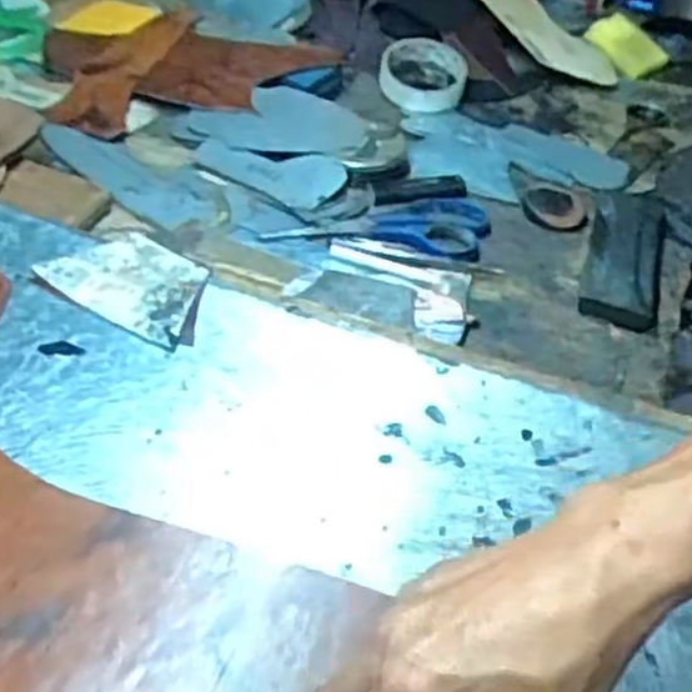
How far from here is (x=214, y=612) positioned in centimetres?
42.9

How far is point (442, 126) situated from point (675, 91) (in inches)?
11.14

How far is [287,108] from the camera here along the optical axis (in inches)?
31.03

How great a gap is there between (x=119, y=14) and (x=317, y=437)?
1.961ft

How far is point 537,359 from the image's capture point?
601mm

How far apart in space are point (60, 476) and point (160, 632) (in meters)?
0.111

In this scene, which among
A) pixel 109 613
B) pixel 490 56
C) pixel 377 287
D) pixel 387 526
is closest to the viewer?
pixel 109 613

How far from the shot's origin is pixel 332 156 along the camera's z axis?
73.7cm

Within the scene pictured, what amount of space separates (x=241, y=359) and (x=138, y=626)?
0.182 meters

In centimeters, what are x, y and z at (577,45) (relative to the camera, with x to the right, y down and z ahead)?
(26.0, -33.6, 98.6)

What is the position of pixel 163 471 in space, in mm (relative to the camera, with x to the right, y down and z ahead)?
(-99, 68, 489)

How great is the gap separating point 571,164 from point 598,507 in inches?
21.91

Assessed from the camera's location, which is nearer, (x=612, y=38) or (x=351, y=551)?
(x=351, y=551)

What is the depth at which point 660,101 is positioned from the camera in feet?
3.038

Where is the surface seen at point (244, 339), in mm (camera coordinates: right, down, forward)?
(-64, -4, 564)

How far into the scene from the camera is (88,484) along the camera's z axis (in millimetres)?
479

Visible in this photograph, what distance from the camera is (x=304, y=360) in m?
0.554

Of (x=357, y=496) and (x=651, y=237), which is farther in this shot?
(x=651, y=237)

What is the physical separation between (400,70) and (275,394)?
0.492 meters

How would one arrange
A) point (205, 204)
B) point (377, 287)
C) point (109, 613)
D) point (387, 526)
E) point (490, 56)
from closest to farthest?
point (109, 613) < point (387, 526) < point (377, 287) < point (205, 204) < point (490, 56)

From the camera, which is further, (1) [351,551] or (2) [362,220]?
(2) [362,220]

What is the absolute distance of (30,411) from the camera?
51.5 centimetres

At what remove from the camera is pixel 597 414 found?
0.520 metres
